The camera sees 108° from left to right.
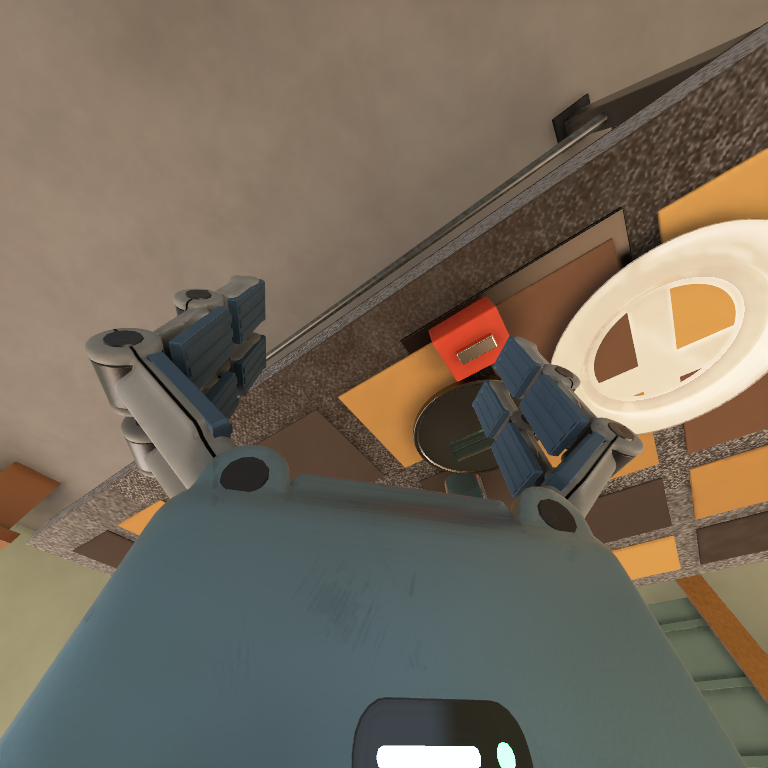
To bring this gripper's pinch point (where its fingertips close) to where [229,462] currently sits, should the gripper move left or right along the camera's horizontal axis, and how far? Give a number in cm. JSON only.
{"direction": "left", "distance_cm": 2.8}

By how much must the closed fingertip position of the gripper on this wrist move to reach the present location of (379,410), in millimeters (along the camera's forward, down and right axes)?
(237, 54, -6)

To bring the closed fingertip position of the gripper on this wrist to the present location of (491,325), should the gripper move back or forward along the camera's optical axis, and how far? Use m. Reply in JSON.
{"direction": "forward", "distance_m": 0.132}

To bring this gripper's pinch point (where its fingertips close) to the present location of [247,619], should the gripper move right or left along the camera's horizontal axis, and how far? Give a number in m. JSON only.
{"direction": "left", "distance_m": 0.016}

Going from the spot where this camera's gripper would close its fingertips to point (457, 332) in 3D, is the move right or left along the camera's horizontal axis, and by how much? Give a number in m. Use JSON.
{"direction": "right", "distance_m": 0.075}

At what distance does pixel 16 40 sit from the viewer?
70.9cm

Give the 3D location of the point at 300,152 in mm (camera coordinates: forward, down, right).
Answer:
(826, -682, -246)

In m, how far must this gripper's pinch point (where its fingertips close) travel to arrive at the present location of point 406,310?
0.177

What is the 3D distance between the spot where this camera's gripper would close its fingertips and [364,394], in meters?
0.225

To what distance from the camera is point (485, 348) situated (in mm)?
286

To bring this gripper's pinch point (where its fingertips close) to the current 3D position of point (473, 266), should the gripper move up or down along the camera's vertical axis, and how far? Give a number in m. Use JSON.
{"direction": "up", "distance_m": 0.102}

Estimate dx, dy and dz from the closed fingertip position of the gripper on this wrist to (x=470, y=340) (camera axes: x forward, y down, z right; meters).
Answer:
(0.142, -0.028, 0.090)

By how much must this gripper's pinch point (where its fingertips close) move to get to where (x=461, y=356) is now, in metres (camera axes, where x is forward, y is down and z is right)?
(0.143, -0.011, 0.081)

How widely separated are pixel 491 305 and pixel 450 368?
0.076 meters

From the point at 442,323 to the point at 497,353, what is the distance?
0.067m

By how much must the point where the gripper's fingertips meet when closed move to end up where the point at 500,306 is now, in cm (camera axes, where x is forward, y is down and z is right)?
(15.5, -6.6, 12.6)

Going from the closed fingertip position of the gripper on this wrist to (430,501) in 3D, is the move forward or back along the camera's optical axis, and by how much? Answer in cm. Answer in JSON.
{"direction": "back", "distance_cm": 9.0}

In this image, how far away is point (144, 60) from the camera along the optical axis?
72.6cm

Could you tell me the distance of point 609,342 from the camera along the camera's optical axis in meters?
0.325

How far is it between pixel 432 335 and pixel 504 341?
0.074m
